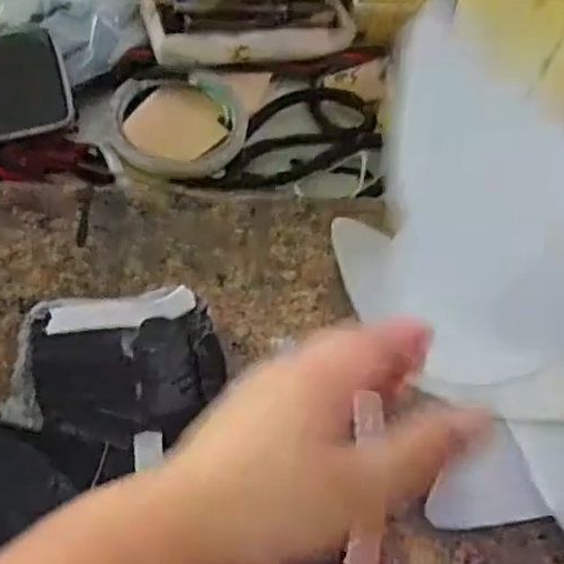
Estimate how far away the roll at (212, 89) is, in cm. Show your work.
Edges: (112, 124), (247, 124)
Physical span ≈ 9.0 cm
Span in pixels = 247 − 112 = 135 px
Focal length ≈ 710 px
Depth = focal length × physical span / span in pixels = 710 × 9.0 / 135 = 47.3 cm
